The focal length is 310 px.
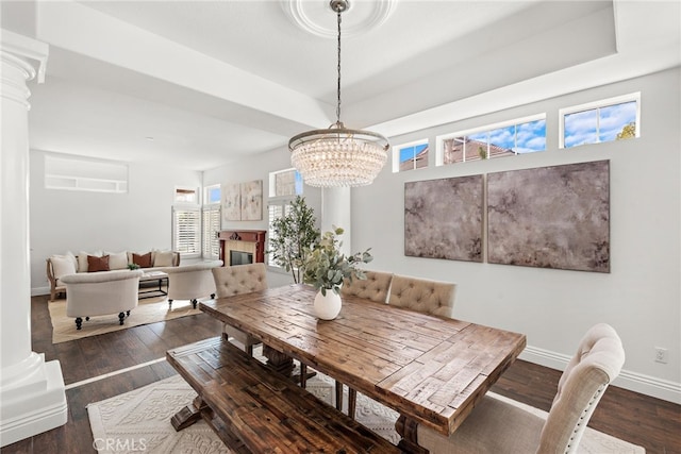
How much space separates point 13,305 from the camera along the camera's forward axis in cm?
213

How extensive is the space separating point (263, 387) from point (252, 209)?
5100 millimetres

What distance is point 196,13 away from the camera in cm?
218

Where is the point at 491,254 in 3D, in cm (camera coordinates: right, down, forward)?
(165, 30, 336)

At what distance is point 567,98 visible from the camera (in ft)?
9.60

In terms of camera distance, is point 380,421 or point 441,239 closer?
point 380,421

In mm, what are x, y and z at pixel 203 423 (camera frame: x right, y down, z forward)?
(-996, 1434, 2229)

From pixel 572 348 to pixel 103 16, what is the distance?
15.7 ft

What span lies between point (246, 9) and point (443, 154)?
8.71 ft

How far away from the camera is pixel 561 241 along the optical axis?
2.91m

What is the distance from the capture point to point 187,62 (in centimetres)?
262

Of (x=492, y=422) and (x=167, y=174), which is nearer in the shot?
(x=492, y=422)

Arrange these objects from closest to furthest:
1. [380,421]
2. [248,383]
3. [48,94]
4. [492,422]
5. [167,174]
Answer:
[492,422], [248,383], [380,421], [48,94], [167,174]

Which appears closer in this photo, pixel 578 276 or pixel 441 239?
pixel 578 276

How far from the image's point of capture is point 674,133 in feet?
7.98

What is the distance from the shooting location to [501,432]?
142 centimetres

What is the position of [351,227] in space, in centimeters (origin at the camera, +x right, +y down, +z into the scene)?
(17, 0, 472)

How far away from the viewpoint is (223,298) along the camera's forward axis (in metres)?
2.75

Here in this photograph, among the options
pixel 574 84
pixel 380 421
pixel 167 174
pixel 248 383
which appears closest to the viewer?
pixel 248 383

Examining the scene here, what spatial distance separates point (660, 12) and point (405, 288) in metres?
2.35

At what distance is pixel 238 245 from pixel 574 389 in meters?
6.52

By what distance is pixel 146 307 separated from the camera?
5191mm

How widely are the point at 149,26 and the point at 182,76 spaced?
0.38 meters
